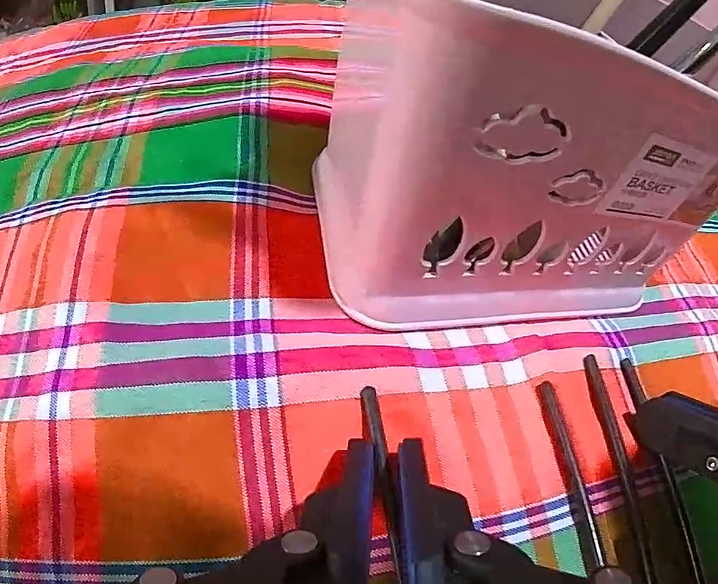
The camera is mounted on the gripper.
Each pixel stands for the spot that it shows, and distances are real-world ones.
- range pixel (666, 354) to pixel (676, 561): 9.2 centimetres
- range pixel (233, 402) to pixel (367, 102): 9.4 centimetres
- range pixel (134, 305) to pixel (260, 463): 6.8 centimetres
- further back: pixel (666, 354) or pixel (367, 102): Pixel (666, 354)
- depth at pixel (260, 463): 12.0 centimetres
- lens-to-pixel (233, 402) distance: 12.8 centimetres
- lens-to-pixel (676, 561) distance: 11.2 centimetres
